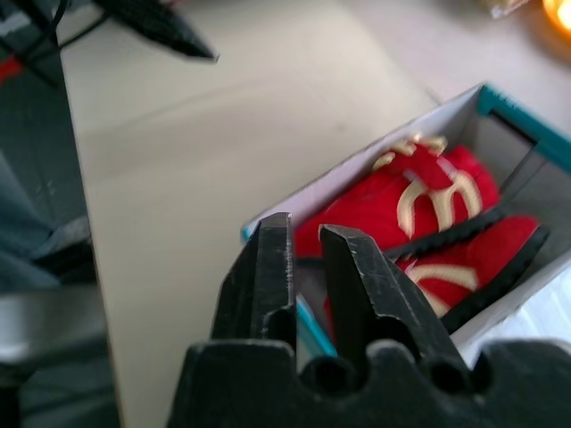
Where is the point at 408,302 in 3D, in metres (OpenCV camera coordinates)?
(0.023, 0.017, 0.066)

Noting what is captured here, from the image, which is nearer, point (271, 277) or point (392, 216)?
point (271, 277)

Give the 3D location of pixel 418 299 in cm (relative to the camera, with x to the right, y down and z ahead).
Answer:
(2.6, 1.7, 6.8)

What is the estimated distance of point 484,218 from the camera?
0.195 metres

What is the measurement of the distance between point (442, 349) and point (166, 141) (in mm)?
301

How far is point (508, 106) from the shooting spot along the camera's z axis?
199mm

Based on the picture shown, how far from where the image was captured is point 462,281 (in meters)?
0.184

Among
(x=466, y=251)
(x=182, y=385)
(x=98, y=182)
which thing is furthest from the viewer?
(x=98, y=182)

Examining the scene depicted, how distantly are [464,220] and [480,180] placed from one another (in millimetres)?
25

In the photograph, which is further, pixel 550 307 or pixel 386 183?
pixel 386 183

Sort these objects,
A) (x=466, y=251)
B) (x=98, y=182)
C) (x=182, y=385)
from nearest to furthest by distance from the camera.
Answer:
(x=182, y=385) < (x=466, y=251) < (x=98, y=182)

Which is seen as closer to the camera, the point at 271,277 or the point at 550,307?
the point at 271,277

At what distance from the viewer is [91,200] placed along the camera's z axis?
308 millimetres

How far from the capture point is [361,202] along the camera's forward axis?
210mm

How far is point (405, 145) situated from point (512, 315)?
108 millimetres

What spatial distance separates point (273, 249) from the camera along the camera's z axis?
0.246ft

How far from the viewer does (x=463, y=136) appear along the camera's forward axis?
0.239 meters

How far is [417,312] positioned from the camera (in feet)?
0.210

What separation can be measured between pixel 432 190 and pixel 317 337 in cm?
10.9

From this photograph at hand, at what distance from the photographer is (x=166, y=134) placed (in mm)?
321

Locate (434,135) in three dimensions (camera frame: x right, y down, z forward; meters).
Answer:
(0.096, -0.049, 0.224)

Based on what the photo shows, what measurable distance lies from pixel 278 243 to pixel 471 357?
9.8 cm
